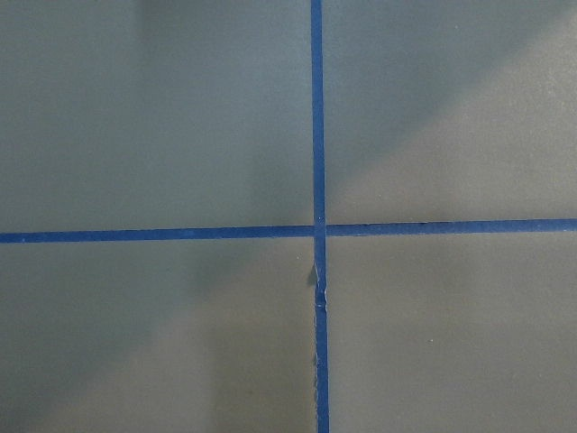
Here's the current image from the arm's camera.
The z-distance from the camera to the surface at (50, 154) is 0.41 m.
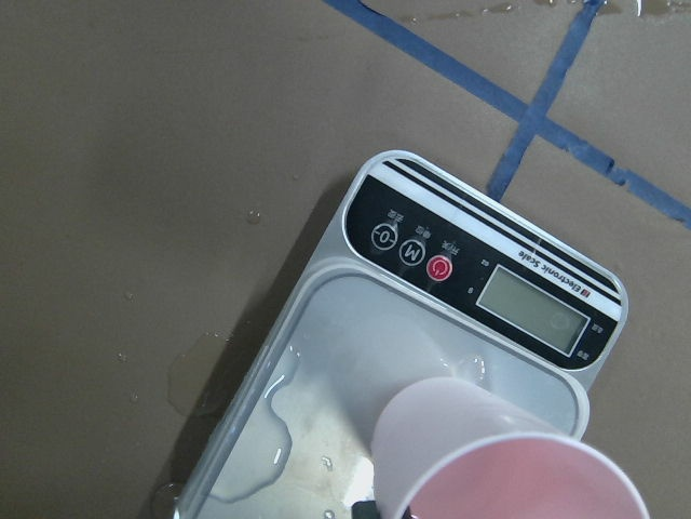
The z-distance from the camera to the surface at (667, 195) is 0.26 m.
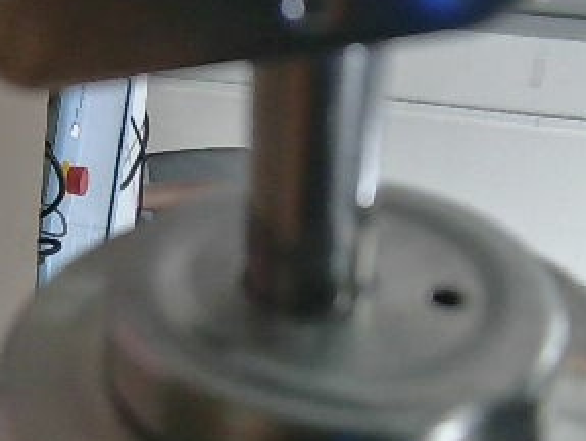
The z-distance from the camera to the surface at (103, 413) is 0.12 m.
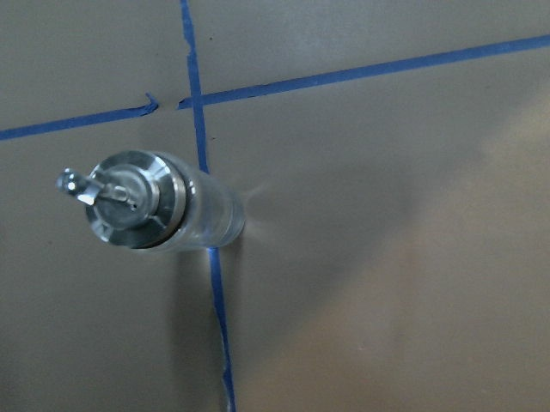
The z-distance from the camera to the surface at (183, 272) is 0.37 m.
